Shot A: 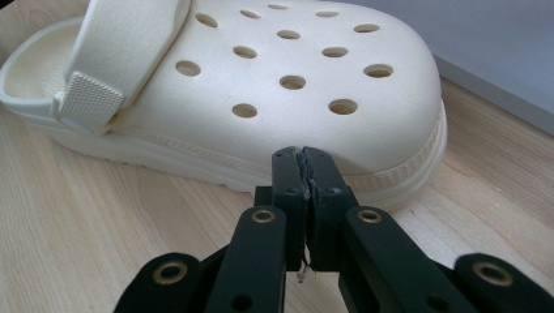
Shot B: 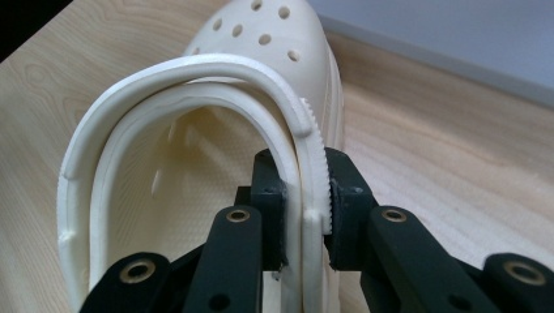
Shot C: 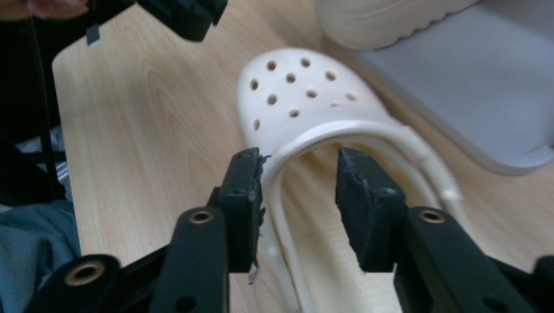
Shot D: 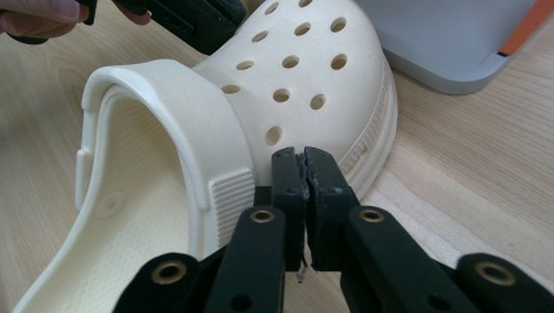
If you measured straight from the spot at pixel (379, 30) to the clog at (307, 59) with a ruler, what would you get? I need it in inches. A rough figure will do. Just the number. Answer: 4
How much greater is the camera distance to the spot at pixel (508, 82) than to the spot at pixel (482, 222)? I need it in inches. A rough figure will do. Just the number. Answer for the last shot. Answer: 1
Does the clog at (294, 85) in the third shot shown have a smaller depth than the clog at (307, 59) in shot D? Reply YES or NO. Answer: NO
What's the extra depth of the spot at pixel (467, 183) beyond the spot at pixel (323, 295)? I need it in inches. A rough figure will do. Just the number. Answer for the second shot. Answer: 3
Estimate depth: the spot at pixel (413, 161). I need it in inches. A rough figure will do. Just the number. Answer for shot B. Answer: 6
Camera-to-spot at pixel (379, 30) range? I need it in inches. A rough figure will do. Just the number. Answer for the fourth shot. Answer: 8
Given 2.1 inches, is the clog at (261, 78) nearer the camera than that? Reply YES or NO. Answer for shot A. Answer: NO
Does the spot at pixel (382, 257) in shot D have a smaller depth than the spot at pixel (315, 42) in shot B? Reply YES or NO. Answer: YES
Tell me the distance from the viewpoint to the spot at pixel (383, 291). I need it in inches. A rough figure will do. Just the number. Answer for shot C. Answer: 7
